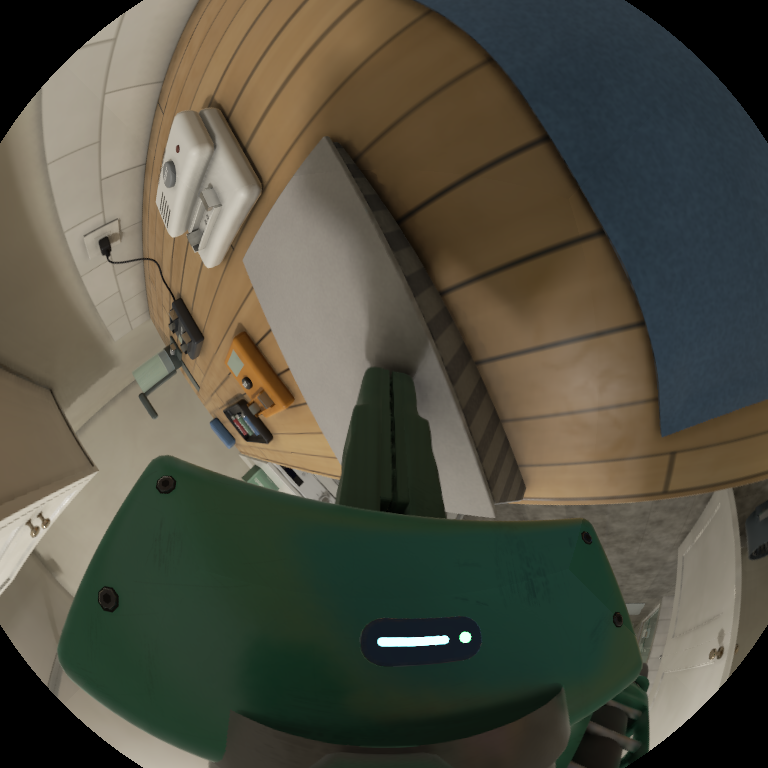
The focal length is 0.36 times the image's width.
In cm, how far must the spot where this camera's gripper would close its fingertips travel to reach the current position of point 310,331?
5.6

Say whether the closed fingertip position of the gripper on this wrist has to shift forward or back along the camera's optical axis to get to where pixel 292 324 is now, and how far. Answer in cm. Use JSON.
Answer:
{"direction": "forward", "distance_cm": 2.7}

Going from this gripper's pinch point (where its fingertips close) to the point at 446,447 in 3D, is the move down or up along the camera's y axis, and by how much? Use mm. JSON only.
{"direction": "down", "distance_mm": 39}

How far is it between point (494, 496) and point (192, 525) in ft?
0.481

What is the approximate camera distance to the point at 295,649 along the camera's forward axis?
0.074 ft

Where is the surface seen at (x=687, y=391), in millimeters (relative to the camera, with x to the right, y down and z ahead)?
(142, 4, 70)

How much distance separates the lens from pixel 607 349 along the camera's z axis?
0.094m

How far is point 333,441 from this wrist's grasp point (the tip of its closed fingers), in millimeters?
89

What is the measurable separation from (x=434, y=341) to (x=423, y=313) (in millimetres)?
13

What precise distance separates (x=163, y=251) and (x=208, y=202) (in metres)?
0.312

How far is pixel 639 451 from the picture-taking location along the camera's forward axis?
0.105 metres

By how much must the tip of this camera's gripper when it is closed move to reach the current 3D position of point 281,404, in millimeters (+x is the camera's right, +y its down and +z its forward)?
(-112, 29, 137)

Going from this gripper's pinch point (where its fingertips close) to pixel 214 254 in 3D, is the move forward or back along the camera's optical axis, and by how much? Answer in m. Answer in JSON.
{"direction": "forward", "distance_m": 0.045}

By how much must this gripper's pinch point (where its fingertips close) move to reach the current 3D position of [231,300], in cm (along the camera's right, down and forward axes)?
(-16.7, -8.4, 11.1)

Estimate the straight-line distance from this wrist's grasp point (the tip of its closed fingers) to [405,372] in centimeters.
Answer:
2.0

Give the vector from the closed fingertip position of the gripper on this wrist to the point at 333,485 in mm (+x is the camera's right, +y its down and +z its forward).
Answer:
(-231, 470, 1028)

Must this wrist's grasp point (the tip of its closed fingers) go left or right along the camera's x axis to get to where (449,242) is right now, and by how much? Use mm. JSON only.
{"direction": "right", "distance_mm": 30}

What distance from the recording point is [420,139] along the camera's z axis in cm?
8.5

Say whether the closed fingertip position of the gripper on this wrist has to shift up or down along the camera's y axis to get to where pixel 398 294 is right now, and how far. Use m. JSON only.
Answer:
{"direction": "up", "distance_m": 0.031}

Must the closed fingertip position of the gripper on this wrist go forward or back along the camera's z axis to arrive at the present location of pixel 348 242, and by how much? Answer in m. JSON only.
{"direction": "back", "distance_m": 0.031}
